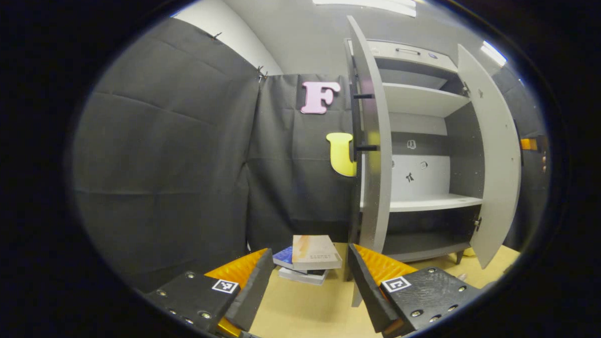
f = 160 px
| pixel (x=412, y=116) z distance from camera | 61.1 centimeters |
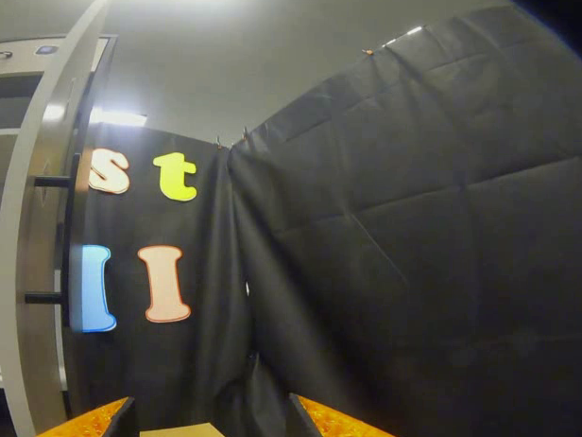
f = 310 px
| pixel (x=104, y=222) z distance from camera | 85.8 centimeters |
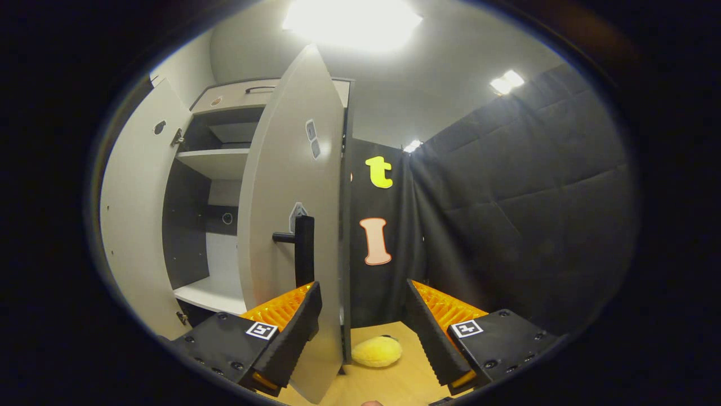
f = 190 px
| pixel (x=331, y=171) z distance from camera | 32.3 centimeters |
